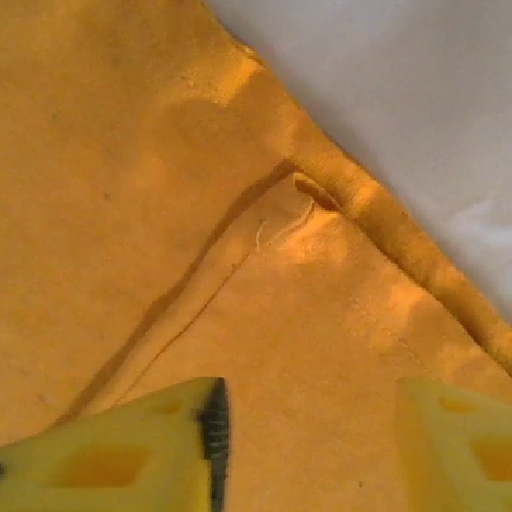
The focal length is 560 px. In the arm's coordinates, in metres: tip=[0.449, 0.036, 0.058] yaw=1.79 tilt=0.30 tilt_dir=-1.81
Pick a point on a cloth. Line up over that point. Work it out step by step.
Cloth: pixel (106, 214)
Going straight down, the gripper lands at: (358, 286)
Offset right in the image ≈ -0.068 m
Offset up in the image ≈ 0.012 m
Image right, in the arm's axes = (cos(yaw), sin(yaw)) = (cos(1.79), sin(1.79)) = (-0.217, 0.976)
Image up, in the arm's axes = (-sin(yaw), cos(yaw)) = (-0.976, -0.217)
Move = offset right * image right + offset up * image up = -0.068 * (-0.217, 0.976) + 0.012 * (-0.976, -0.217) = (0.003, -0.069) m
New position = tip + move = (0.449, 0.036) + (0.003, -0.069) = (0.452, -0.033) m
Distance to move = sqrt(0.003^2 + (-0.069)^2) = 0.069 m
Lined up already (within 0.02 m)? 0.069 >= 0.02, so no
